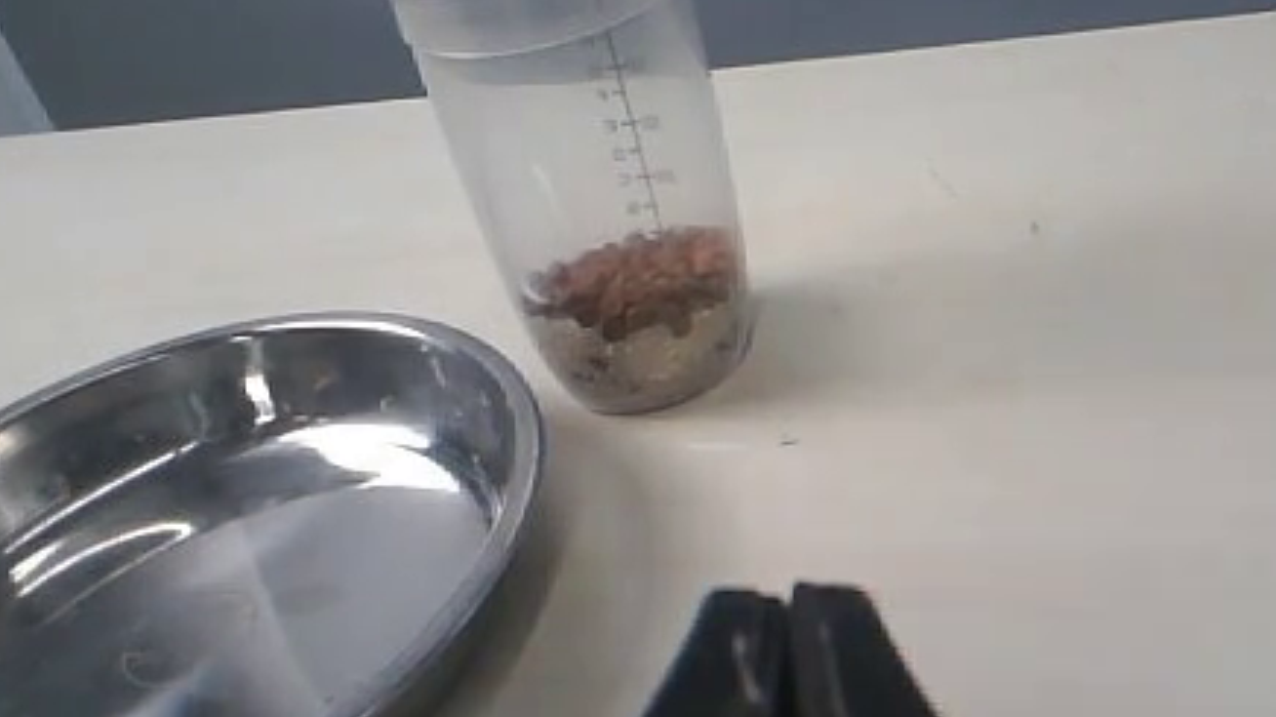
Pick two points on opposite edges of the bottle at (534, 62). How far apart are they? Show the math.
Physical size ≈ 7.6 cm
Endpoints: (428, 95), (694, 13)
Size in the image = √((694 - 428)² + (95 - 13)²) = 278 px
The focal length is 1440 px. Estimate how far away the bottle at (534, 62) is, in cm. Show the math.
Distance = focal length · physical size / size in the image = 1440 · 7.6 / 278 = 39.4 cm
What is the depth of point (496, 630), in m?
0.369
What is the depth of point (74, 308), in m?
0.576
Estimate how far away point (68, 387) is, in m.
0.442
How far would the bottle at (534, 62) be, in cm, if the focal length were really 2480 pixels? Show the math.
Distance = focal length · physical size / size in the image = 2480 · 7.6 / 278 = 67.8 cm
